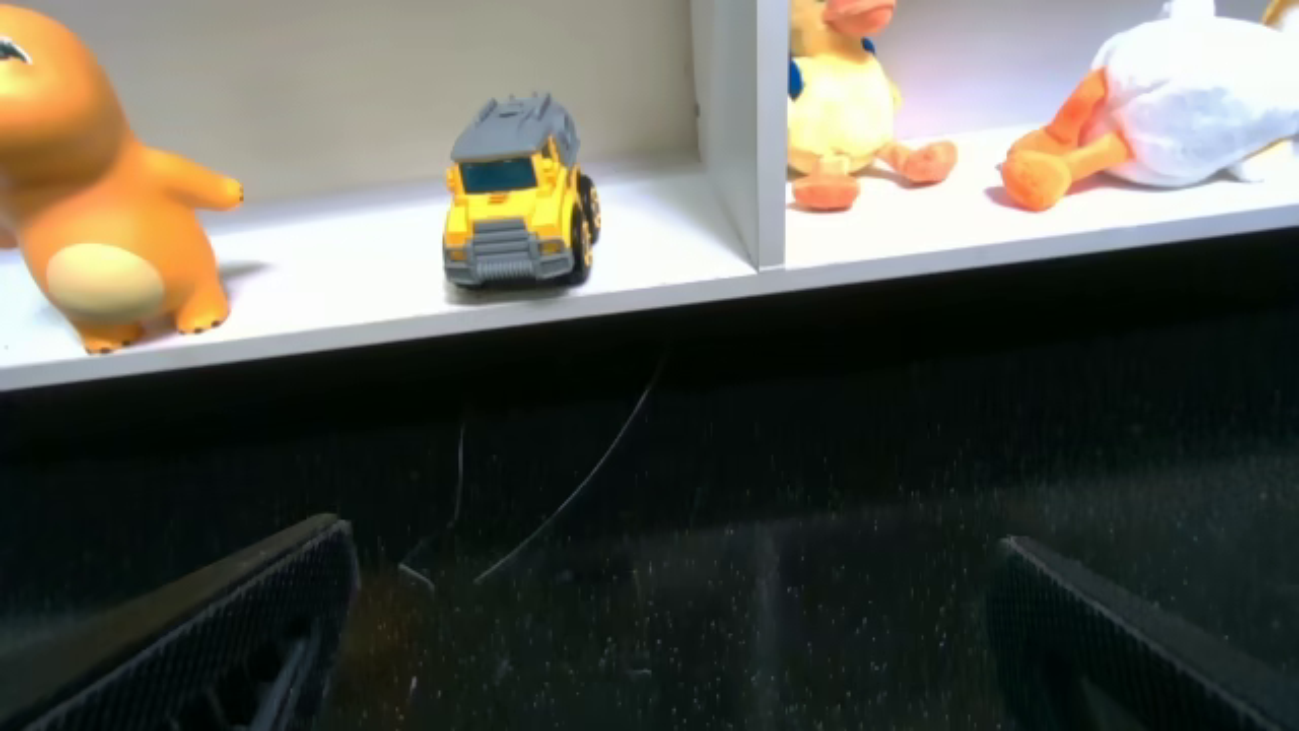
**What would you say the width of the yellow truck at 520,193 is?**
I'd say 6.7 cm.

**The yellow truck at 520,193 is how far from the camera?**
The depth is 29.2 cm.

